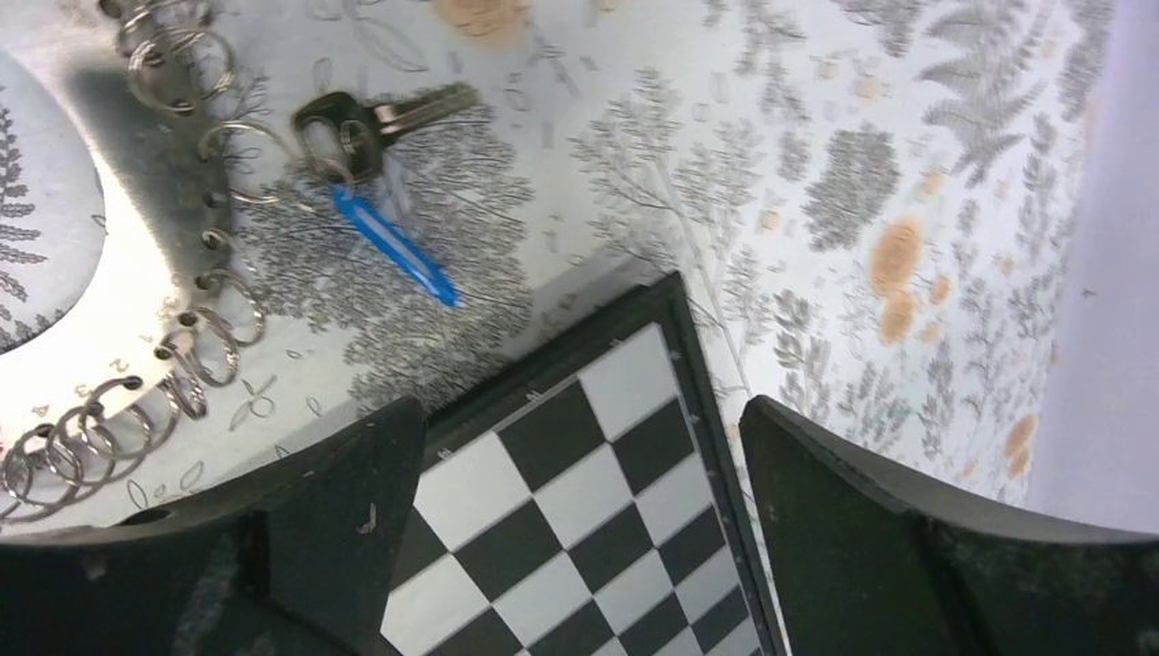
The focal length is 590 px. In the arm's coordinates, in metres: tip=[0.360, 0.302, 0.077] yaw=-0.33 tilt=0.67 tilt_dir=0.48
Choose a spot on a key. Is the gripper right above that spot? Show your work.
Key: pixel (397, 112)
Going straight down, the gripper lands at: (484, 315)
Error right in the image ~ -0.021 m
Error up in the image ~ 0.069 m
Image right, in the arm's axes = (cos(yaw), sin(yaw)) = (cos(-0.33), sin(-0.33)) = (0.946, -0.324)
Image up, in the arm's axes = (-sin(yaw), cos(yaw)) = (0.324, 0.946)
Move = error right * image right + error up * image up = -0.021 * (0.946, -0.324) + 0.069 * (0.324, 0.946) = (0.002, 0.072) m
Target = tip + move = (0.360, 0.302) + (0.002, 0.072) = (0.362, 0.374) m
Distance to move = sqrt(0.002**2 + 0.072**2) = 0.072 m
Lined up (within 0.02 m)? 0.072 >= 0.02, so no
